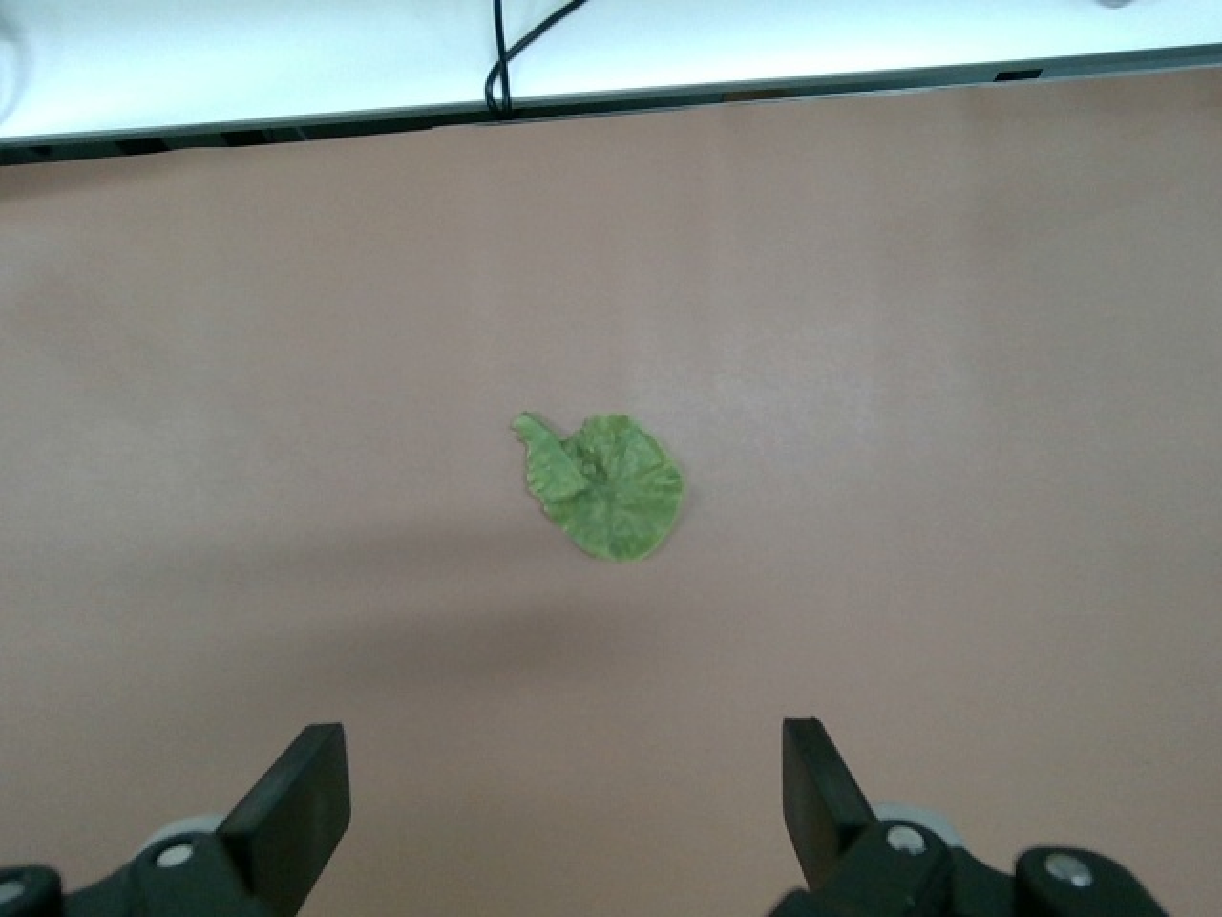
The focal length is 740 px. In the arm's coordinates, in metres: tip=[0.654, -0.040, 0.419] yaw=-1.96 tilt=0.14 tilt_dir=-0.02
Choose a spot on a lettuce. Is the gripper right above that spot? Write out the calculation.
Lettuce: at (606, 484)
Where the gripper would land: (624, 545)
Gap right in the picture ≈ -0.014 m
Gap up in the picture ≈ 0.047 m
Picture right, in the arm's axes = (cos(yaw), sin(yaw)) = (cos(-1.96), sin(-1.96)) = (-0.379, -0.925)
Picture up, in the arm's axes = (-sin(yaw), cos(yaw)) = (0.925, -0.379)
Move = gap right × picture right + gap up × picture up = -0.014 × (-0.379, -0.925) + 0.047 × (0.925, -0.379) = (0.049, -0.005) m
Target = tip + move = (0.654, -0.040) + (0.049, -0.005) = (0.703, -0.045) m
Length of the move = √(0.049² + (-0.005)²) = 0.049 m
Lined up (within 0.02 m)? 0.049 ≥ 0.02, so no
